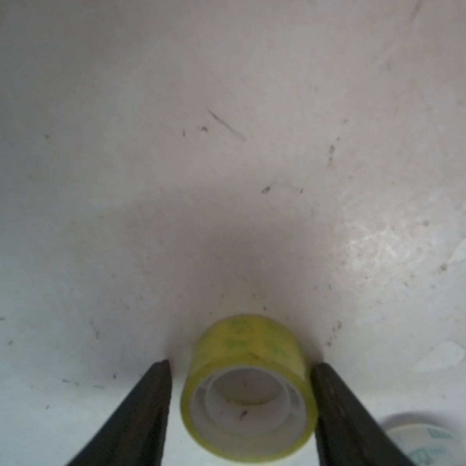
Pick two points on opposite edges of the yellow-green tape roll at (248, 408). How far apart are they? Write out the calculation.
True size ≈ 4.1 cm
Edges: (180, 402), (308, 377)
Size in the image = √((308 - 180)² + (402 - 377)²) = 130 px
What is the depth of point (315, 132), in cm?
7.2
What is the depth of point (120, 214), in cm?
8.2
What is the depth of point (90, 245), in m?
0.085
